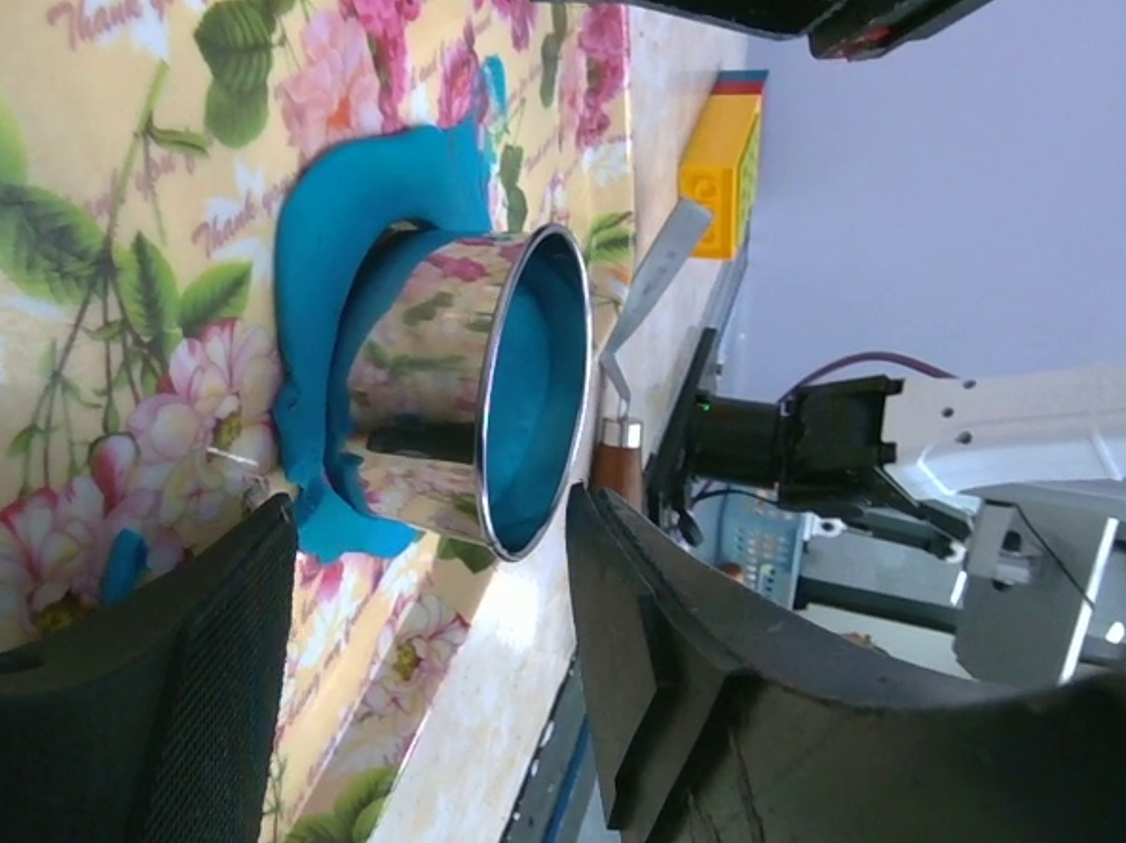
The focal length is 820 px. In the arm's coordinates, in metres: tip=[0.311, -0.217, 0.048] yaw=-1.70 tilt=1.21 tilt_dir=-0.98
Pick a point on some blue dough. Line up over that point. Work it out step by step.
Blue dough: pixel (403, 175)
Where the gripper would land: (307, 485)
Offset right in the picture ≈ 0.033 m
Offset up in the picture ≈ 0.062 m
Picture right, in the arm's axes = (cos(yaw), sin(yaw)) = (cos(-1.70), sin(-1.70)) = (-0.129, -0.992)
Picture up, in the arm's axes = (-sin(yaw), cos(yaw)) = (0.992, -0.129)
Move = offset right * picture right + offset up * picture up = 0.033 * (-0.129, -0.992) + 0.062 * (0.992, -0.129) = (0.057, -0.041) m
New position = tip + move = (0.311, -0.217) + (0.057, -0.041) = (0.368, -0.258) m
Distance to move = sqrt(0.057^2 + (-0.041)^2) = 0.070 m
Lined up before moving (within 0.02 m)? 0.070 >= 0.02, so no
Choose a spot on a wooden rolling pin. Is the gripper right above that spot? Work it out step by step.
Wooden rolling pin: pixel (616, 460)
Where the gripper would land: (307, 485)
Offset right in the picture ≈ 0.244 m
Offset up in the picture ≈ -0.056 m, after correcting for the viewing angle (in raw pixels, the point is above the landing spot)
Picture right, in the arm's axes = (cos(yaw), sin(yaw)) = (cos(-1.70), sin(-1.70)) = (-0.129, -0.992)
Picture up, in the arm's axes = (-sin(yaw), cos(yaw)) = (0.992, -0.129)
Move = offset right * picture right + offset up * picture up = 0.244 * (-0.129, -0.992) + (-0.056) * (0.992, -0.129) = (-0.087, -0.235) m
New position = tip + move = (0.311, -0.217) + (-0.087, -0.235) = (0.224, -0.452) m
Distance to move = sqrt((-0.087)^2 + (-0.235)^2) = 0.251 m
Lined up (within 0.02 m)? 0.251 >= 0.02, so no
